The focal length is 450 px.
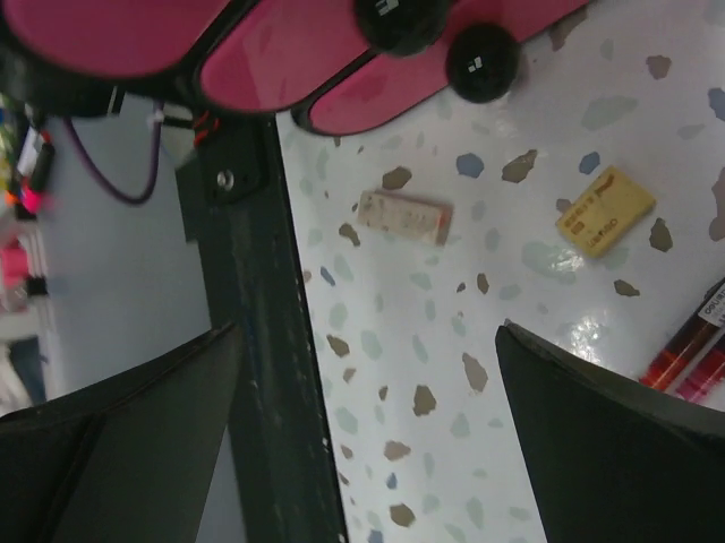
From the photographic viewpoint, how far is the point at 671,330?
6.99 inches

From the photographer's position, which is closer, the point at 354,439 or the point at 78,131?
the point at 354,439

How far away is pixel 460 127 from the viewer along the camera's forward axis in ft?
0.743

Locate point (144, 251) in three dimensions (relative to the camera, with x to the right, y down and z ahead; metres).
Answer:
(-0.225, -0.026, 0.439)

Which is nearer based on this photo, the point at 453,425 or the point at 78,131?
the point at 453,425

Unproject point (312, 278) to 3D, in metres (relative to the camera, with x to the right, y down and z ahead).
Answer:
(-0.040, 0.000, 0.304)

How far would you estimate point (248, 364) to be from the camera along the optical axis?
0.346 m

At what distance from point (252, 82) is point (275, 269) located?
16.2 cm

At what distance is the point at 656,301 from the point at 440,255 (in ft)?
0.335

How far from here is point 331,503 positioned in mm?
307

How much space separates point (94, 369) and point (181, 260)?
260mm

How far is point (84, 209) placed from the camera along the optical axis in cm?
52.2

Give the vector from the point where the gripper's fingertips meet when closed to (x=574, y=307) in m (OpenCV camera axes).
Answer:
(0.093, -0.005, 0.050)

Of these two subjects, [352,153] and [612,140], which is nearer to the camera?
[612,140]

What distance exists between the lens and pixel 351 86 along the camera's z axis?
0.652ft

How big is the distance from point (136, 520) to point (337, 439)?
0.747 feet

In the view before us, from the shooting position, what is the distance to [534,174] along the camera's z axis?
20.6 cm

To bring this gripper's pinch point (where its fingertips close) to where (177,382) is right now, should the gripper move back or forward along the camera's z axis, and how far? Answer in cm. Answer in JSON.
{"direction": "back", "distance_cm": 4.9}

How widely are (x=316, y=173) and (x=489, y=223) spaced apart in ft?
0.411

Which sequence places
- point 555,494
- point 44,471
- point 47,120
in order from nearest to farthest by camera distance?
point 44,471, point 555,494, point 47,120

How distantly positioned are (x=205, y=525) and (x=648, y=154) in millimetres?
453

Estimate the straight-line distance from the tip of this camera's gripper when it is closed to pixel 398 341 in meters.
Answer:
0.116

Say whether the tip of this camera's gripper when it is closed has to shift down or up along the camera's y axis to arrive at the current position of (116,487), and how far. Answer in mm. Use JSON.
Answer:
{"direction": "down", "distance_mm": 19}

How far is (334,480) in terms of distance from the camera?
1.004 feet

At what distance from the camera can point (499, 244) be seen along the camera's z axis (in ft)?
0.719

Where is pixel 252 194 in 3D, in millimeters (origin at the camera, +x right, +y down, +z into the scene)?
(-88, -62, 328)

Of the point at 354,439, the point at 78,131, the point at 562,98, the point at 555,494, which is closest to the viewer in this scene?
the point at 555,494
